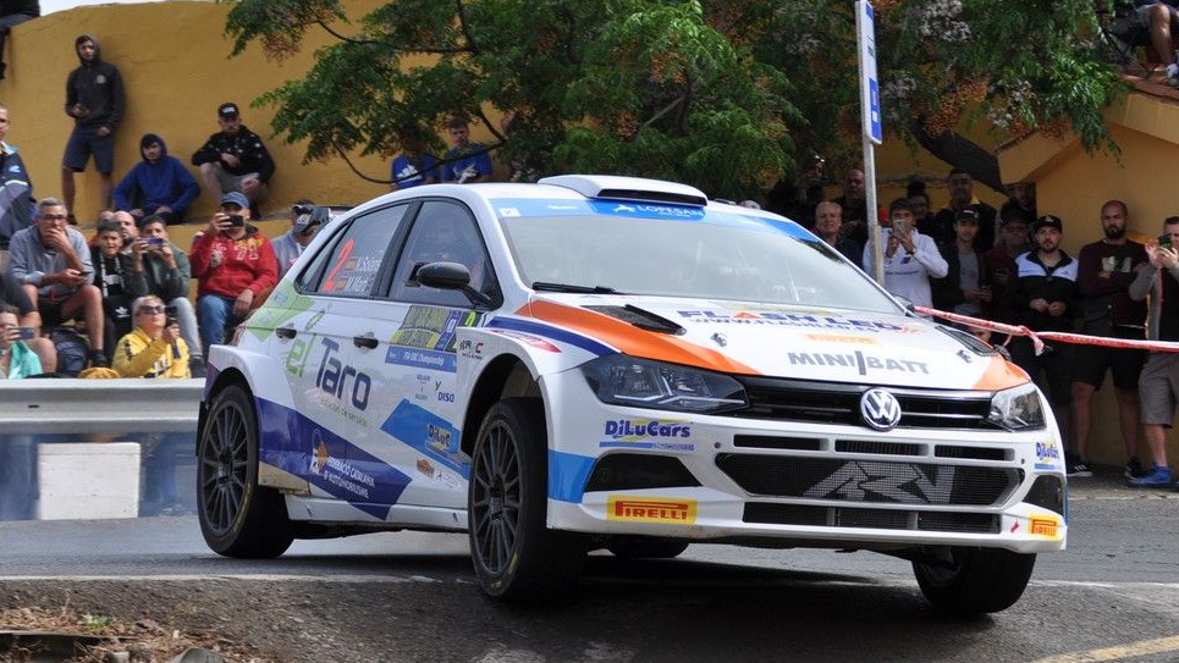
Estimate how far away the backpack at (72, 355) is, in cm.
1467.2
